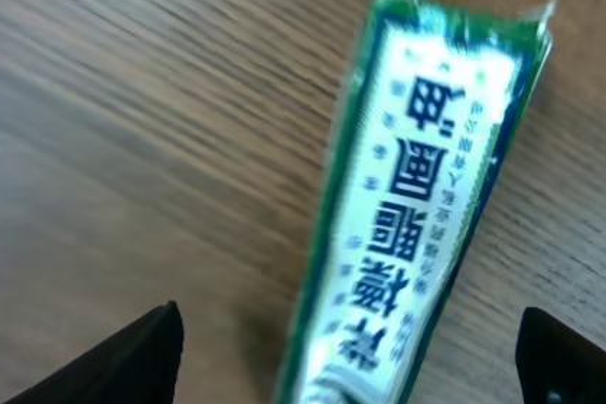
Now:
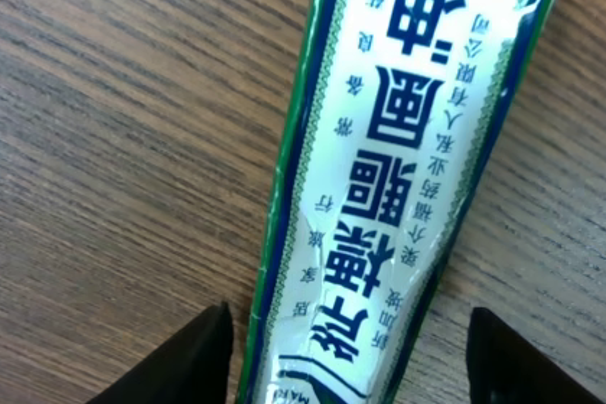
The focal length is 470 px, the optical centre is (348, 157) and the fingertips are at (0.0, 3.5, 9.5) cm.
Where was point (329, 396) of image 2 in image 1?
[351, 401]
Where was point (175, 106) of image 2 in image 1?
[227, 157]
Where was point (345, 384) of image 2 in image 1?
[365, 391]
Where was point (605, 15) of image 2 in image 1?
[582, 91]
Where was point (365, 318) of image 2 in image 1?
[384, 335]
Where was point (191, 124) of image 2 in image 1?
[239, 173]
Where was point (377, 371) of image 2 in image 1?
[392, 381]
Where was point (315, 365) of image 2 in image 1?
[341, 375]
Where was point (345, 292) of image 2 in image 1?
[368, 314]
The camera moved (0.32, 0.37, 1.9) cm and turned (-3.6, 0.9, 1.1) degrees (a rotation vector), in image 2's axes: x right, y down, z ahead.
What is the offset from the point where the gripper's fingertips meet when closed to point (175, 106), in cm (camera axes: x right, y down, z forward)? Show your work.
Same point in image 1: (227, 157)
Lens distortion: small
With the camera's turn undone = (227, 157) rotated by (3.6, -0.9, -1.1) degrees = (219, 130)
Disparity in x = 219 - 175 = 44 px
Pixels from centre = 219 - 348 = -129 px
Depth = (focal length * move right - pixels from centre * move ahead) / disparity = (470 * 0.32 - (-129) * 1.9) / 44 = (150.4 - (-245.1)) / 44 = 395.5 / 44 = 9.0 cm
Right of the camera = (x - centre x) * depth / focal length = (175 - 348) * 9.0 / 470 = -3.3 cm
Down from the camera = (y - centre y) * depth / focal length = (106 - 157) * 9.0 / 470 = -1.0 cm
From the fingertips = (right, down, depth) - fingertips = (-3.3, -1.0, 9.0) - (0.0, 3.5, 9.5) = (-3.3, -4.5, -0.5) cm
Between the fingers? no
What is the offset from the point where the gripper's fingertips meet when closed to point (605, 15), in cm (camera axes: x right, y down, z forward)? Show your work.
Same point in image 1: (582, 91)
Lens distortion: small
With the camera's turn undone = (582, 91) rotated by (3.6, -0.9, -1.1) degrees = (574, 57)
Disparity in y = 57 - 15 = 42 px
Pixels from centre = 57 - 157 = -100 px
Depth = (focal length * move down - pixels from centre * move ahead) / disparity = (470 * 0.37 - (-100) * 1.9) / 42 = (173.9 - (-190)) / 42 = 363.9 / 42 = 8.7 cm
Right of the camera = (x - centre x) * depth / focal length = (605 - 348) * 8.7 / 470 = 4.8 cm
Down from the camera = (y - centre y) * depth / focal length = (15 - 157) * 8.7 / 470 = -2.6 cm
From the fingertips = (right, down, depth) - fingertips = (4.8, -2.6, 8.7) - (0.0, 3.5, 9.5) = (4.8, -6.1, -0.8) cm
Between the fingers? no
